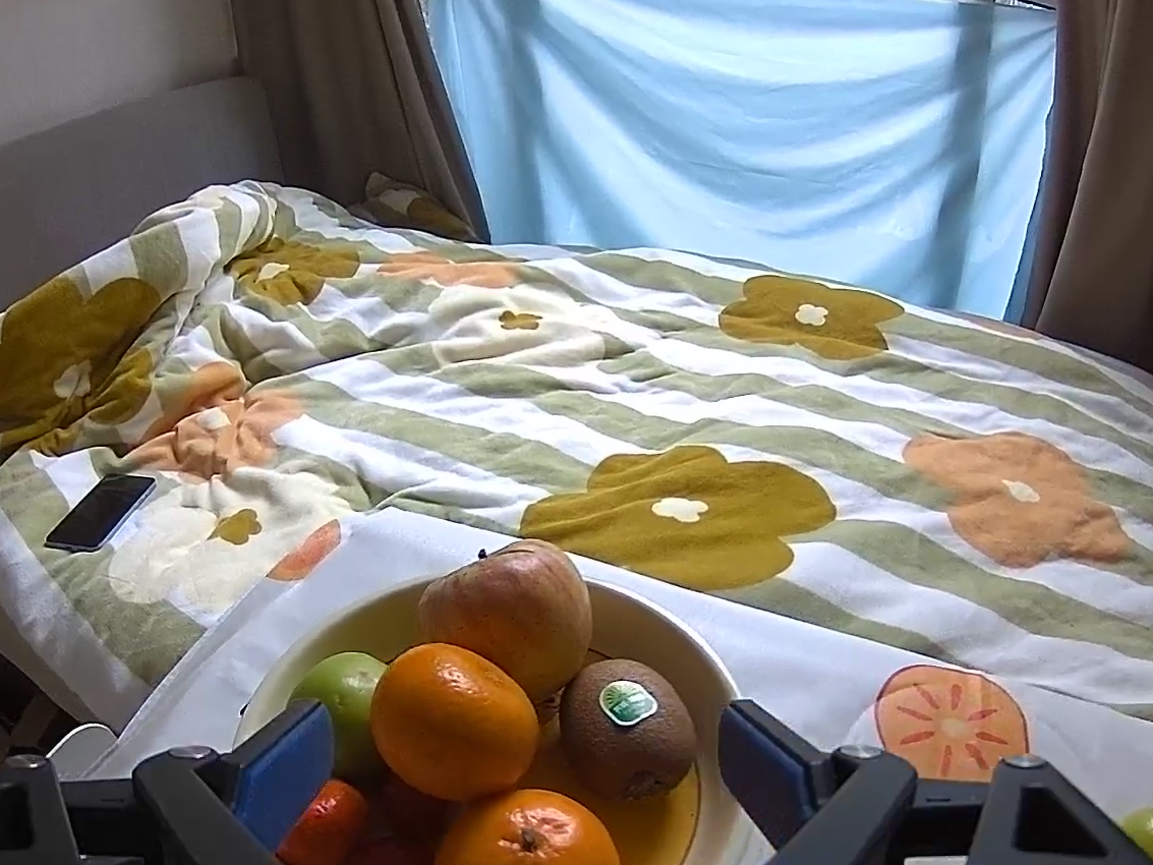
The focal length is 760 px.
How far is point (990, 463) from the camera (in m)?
0.76
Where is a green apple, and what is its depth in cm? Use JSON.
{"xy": [342, 680], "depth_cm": 27.2}
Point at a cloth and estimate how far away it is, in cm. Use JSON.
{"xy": [851, 133], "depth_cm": 122.5}
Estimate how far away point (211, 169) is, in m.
1.34
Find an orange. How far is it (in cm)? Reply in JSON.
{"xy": [455, 726], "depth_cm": 23.2}
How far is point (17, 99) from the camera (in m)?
0.95
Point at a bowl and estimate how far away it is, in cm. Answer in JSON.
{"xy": [630, 629], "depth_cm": 32.0}
